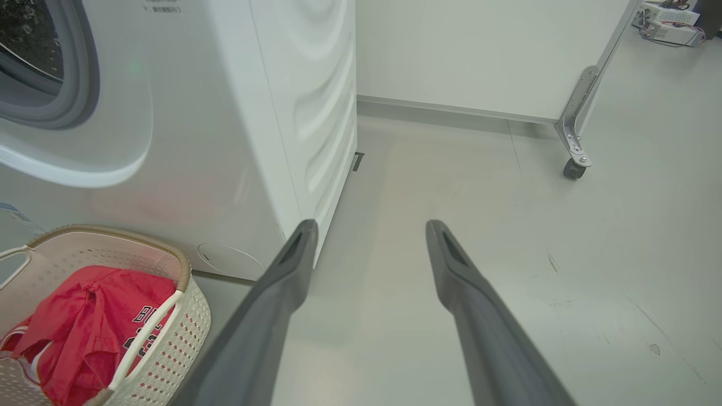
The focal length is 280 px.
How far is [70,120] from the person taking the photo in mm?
308

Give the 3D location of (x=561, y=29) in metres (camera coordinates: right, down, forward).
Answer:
(0.494, -0.466, 0.639)

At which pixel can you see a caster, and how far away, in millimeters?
[573, 164], 711 millimeters

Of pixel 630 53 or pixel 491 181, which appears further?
pixel 630 53

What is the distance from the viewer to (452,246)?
0.100 m

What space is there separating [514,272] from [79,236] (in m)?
0.781

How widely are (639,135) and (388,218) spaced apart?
0.979 m

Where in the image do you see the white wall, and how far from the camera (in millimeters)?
(479, 56), 719 millimeters

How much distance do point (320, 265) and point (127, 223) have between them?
32.5cm

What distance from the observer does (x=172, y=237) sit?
1.394 feet

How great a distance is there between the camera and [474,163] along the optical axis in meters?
0.784

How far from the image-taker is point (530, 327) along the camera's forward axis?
471mm

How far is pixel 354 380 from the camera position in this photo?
0.419 meters

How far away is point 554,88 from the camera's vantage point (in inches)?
29.01

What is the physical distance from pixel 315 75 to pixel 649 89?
5.397 ft

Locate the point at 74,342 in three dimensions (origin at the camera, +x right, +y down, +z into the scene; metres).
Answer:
(-0.374, 0.161, 0.343)

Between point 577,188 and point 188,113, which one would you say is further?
point 577,188

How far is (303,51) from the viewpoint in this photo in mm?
353

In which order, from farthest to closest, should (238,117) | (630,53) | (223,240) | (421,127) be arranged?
1. (630,53)
2. (421,127)
3. (223,240)
4. (238,117)
